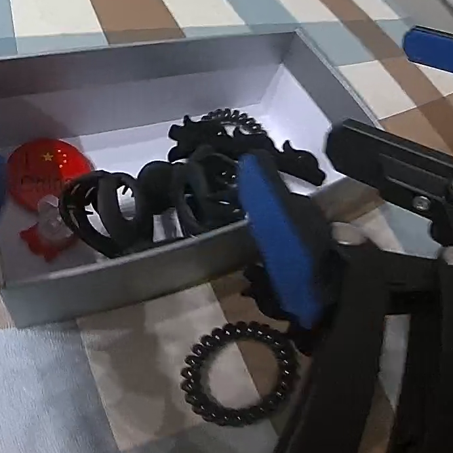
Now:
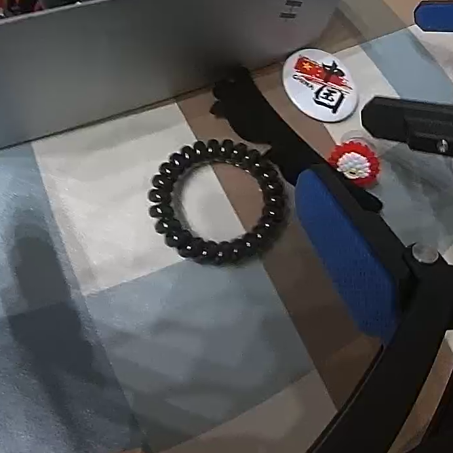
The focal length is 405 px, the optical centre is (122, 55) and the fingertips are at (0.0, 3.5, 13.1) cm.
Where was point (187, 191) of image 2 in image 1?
[214, 364]
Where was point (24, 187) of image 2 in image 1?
[69, 362]
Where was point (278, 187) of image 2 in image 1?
[292, 362]
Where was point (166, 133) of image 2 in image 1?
[199, 313]
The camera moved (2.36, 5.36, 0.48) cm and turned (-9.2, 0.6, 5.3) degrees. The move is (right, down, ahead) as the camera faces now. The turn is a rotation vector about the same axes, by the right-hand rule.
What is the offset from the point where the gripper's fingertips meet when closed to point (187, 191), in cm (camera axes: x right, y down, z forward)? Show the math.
Match in image 1: (214, 364)
Lens distortion: too large to triangulate
Estimated depth ~ 14.7 cm
Right of the camera ~ 2.5 cm
Down from the camera ~ 5.2 cm
From the fingertips = (right, down, depth) - fingertips = (2.5, 5.2, 14.7) - (0.0, 3.5, 13.1) = (2.5, 1.7, 1.6) cm
Between the fingers? no
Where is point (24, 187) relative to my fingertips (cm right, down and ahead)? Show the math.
Match in image 1: (69, 362)
Lens distortion: too large to triangulate
Estimated depth ~ 14.1 cm
Right of the camera ~ -3.6 cm
Down from the camera ~ 4.9 cm
From the fingertips = (right, down, depth) - fingertips = (-3.6, 4.9, 14.1) - (0.0, 3.5, 13.1) = (-3.6, 1.4, 1.0) cm
Between the fingers? maybe
